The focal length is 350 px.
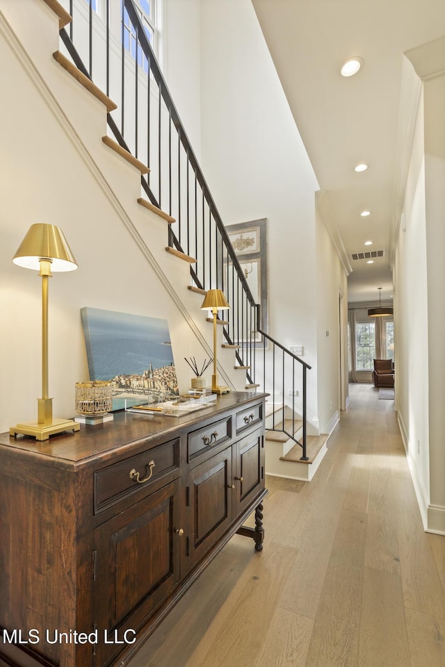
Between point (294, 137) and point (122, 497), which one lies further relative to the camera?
point (294, 137)

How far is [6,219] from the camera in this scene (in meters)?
1.24

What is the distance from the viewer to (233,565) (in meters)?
1.98

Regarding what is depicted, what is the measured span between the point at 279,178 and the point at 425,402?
3.22 metres

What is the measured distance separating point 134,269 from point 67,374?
0.66 meters

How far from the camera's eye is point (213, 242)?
491cm

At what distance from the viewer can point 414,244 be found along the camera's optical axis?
315 centimetres

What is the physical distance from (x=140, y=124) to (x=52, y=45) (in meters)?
2.85

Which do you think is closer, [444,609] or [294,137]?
[444,609]

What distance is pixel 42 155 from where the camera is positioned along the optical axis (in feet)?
4.53

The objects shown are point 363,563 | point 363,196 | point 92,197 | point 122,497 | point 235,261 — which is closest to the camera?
point 122,497

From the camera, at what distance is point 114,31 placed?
12.8 ft

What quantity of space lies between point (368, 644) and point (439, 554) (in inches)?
37.0

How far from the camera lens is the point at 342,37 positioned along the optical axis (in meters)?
2.12

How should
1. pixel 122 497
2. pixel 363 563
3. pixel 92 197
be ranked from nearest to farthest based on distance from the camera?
1. pixel 122 497
2. pixel 92 197
3. pixel 363 563

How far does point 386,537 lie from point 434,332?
1399mm

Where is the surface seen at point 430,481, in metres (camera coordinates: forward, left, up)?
(2.36, -1.41, -1.00)

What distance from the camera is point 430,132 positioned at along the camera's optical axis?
236 cm

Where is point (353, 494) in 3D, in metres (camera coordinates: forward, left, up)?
(2.94, -1.11, -1.36)

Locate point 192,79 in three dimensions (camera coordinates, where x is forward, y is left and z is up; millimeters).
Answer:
(5094, 441, 3708)

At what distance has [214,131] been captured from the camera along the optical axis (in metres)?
5.11

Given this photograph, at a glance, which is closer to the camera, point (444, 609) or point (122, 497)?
point (122, 497)

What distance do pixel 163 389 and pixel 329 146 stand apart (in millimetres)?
2783
